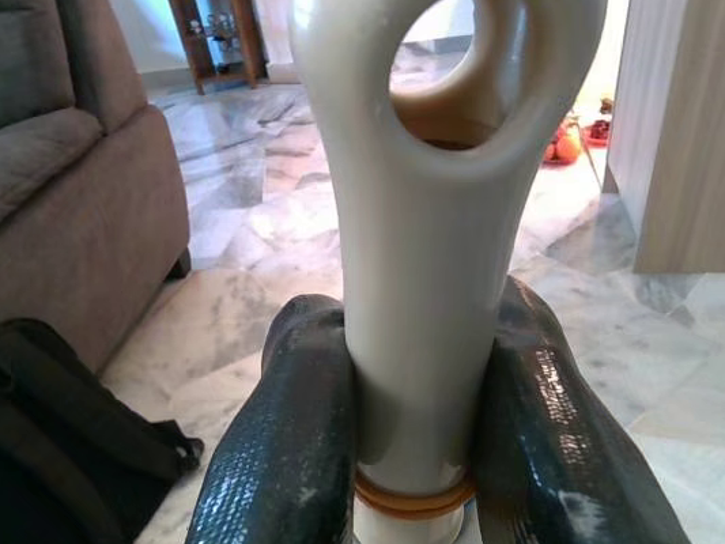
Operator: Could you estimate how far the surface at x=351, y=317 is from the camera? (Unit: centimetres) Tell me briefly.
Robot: Looks like 7.2 cm.
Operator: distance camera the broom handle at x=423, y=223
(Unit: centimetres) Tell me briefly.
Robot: I'd say 6.1 cm.
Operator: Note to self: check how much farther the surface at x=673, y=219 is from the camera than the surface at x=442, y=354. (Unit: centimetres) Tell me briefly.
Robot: Close to 112.5 cm.
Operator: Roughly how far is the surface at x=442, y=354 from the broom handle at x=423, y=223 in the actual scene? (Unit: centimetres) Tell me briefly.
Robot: Looks like 1.8 cm.
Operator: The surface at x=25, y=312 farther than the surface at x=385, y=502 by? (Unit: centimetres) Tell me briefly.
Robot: by 83.1 cm
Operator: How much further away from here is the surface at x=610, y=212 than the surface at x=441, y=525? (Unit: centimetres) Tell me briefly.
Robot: Around 141.7 cm, I think.
